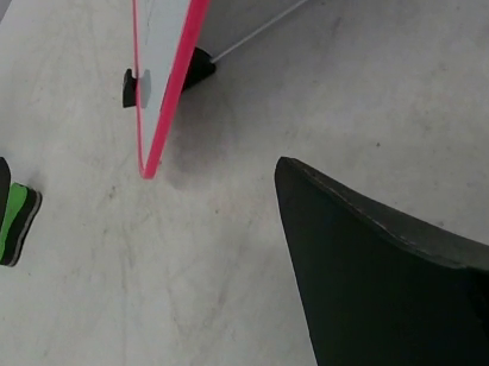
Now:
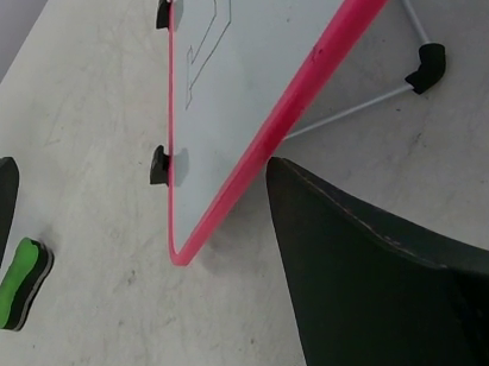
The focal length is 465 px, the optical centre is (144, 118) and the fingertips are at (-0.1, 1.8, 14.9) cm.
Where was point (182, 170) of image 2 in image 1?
[147, 89]
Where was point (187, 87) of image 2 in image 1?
[146, 22]
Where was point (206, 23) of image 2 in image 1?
out of view
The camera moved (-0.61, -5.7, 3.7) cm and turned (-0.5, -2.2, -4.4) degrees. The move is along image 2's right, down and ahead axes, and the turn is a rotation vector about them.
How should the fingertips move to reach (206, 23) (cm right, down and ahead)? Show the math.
Same point in image 1: out of view, so can't triangulate
Depth by eye: about 23.7 cm
Right of the camera = (x - centre x) * depth / focal length = (206 - 144) * 23.7 / 465 = 3.2 cm
Down from the camera = (y - centre y) * depth / focal length = (23 - 118) * 23.7 / 465 = -4.8 cm
Offset = (right, down, depth) - fingertips = (3.2, -4.8, 23.7) - (-0.1, 1.8, 14.9) = (3.3, -6.6, 8.8) cm
Between the fingers? no
